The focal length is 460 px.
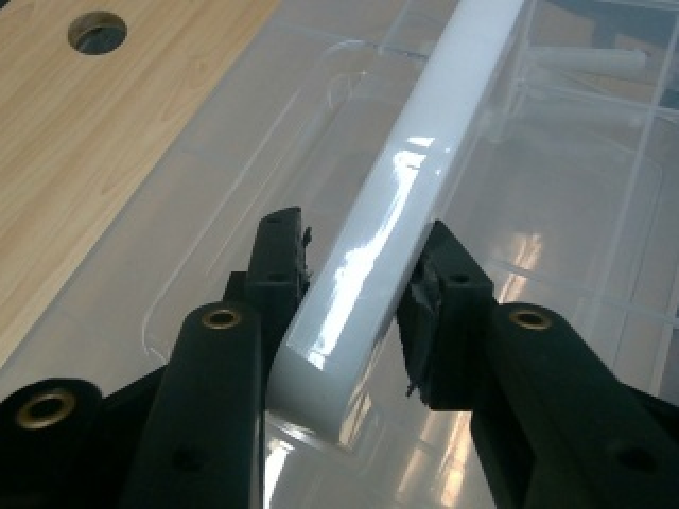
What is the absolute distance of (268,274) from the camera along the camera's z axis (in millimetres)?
87

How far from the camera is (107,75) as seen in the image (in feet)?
1.206

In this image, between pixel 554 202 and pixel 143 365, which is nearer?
pixel 143 365

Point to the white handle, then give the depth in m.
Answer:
(416, 179), 0.096 m

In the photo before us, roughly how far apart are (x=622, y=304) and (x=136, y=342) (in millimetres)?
341

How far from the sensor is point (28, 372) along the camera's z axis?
28.3 cm

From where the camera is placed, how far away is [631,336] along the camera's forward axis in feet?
1.104

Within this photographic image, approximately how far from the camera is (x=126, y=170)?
33.9 cm

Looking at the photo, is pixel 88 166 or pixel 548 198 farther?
pixel 548 198

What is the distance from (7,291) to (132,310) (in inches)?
3.38

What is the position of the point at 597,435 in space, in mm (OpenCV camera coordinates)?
(30, 21, 54)

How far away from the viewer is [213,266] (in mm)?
322

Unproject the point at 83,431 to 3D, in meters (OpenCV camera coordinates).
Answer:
(-0.031, 0.022, 0.054)

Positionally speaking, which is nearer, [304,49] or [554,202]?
[554,202]

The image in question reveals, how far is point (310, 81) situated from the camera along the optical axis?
0.389 m

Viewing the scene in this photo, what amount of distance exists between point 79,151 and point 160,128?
6.3cm

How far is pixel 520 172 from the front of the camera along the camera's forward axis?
14.72 inches

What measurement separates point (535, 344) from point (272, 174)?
0.303 m
